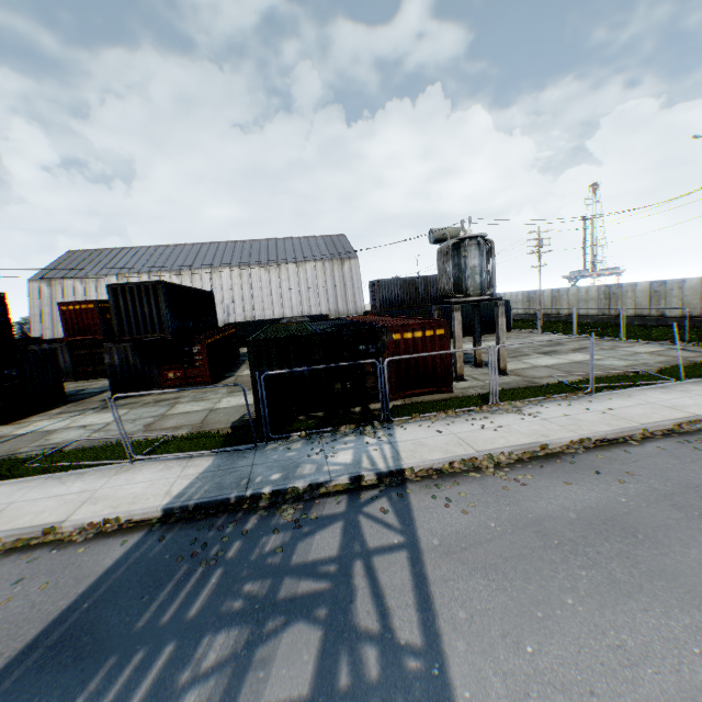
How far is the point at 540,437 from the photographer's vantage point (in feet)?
30.7

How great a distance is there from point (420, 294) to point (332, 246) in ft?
107

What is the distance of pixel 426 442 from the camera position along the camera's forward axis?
31.8ft

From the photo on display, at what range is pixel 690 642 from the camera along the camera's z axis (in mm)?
4008

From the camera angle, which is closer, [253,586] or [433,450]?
[253,586]

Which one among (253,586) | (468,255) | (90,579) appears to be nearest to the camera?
(253,586)

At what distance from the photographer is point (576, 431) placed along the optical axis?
31.1 ft

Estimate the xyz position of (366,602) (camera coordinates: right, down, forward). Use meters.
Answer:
(0.22, 3.54, 4.93)

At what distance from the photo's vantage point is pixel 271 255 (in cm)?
5803

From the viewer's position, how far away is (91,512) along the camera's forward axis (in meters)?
7.61

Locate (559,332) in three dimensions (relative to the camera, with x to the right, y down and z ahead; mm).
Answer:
(16985, -1471, 28531)

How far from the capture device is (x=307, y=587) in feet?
17.4

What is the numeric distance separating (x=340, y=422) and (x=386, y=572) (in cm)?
676

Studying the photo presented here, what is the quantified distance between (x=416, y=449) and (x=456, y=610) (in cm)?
472

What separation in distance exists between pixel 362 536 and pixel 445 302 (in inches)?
484

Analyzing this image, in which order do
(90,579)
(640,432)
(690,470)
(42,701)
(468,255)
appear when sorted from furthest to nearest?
(468,255), (640,432), (690,470), (90,579), (42,701)

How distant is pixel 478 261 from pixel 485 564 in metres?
13.1

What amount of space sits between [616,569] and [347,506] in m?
4.53

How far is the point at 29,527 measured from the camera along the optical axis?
7273mm

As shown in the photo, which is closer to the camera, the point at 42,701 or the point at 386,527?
the point at 42,701

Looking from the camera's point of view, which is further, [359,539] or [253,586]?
[359,539]

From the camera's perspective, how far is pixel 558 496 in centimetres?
700

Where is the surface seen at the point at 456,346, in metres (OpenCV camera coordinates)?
(4.79, -0.22, 15.88)
